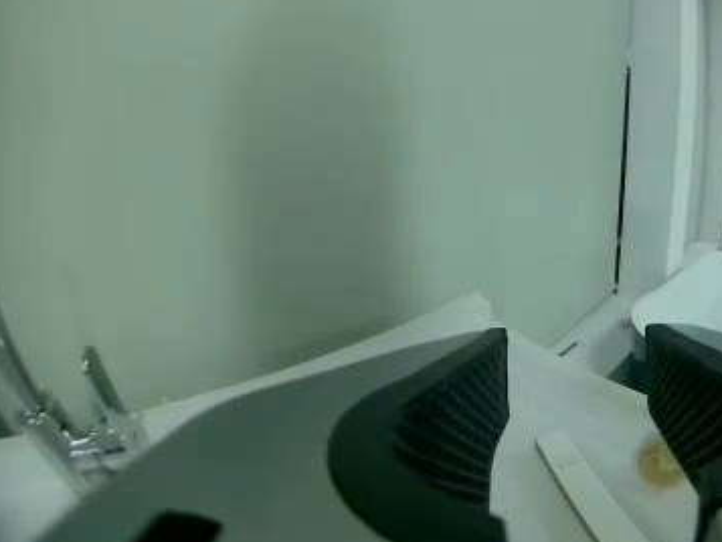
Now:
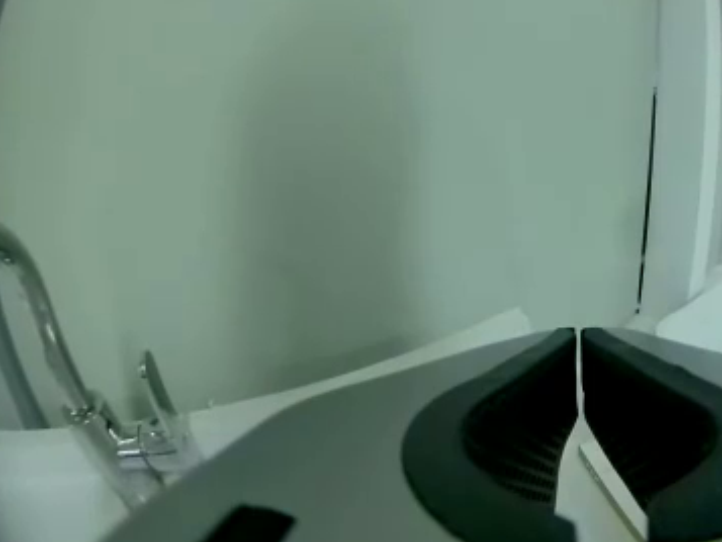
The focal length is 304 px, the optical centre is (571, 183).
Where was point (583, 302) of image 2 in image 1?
[559, 282]
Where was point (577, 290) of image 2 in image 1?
[550, 272]
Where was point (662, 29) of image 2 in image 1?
[636, 4]
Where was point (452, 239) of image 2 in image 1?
[411, 224]
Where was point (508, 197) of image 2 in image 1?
[471, 178]
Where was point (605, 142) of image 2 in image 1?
[576, 120]
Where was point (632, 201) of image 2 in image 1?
[605, 180]
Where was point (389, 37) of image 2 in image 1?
[336, 13]
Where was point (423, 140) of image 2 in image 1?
[376, 121]
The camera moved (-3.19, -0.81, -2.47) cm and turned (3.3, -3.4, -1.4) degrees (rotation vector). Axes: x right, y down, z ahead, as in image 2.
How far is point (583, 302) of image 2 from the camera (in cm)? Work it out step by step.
Match in image 1: (559, 282)
Lens distortion: small
Without the rotation = (559, 282) rotated by (-3.3, 3.4, 1.4) degrees = (574, 302)
Shift in x = 574 - 583 = -9 px, too small to triangulate
Depth by eye ≈ 84.0 cm
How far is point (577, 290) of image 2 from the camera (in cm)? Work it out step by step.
Match in image 1: (550, 272)
Lens distortion: small
Without the rotation = (550, 272) rotated by (-3.3, 3.4, 1.4) degrees = (565, 291)
Shift in x = 565 - 577 = -12 px
Pixels from centre = 565 - 571 = -6 px
Depth = (focal length × move right - pixels from centre × move ahead) / shift = (304 × (-3.19) - (-6) × (-2.47)) / (-12) = (-969.76 - 14.82) / (-12) = -984.58 / (-12) = 82.0 cm
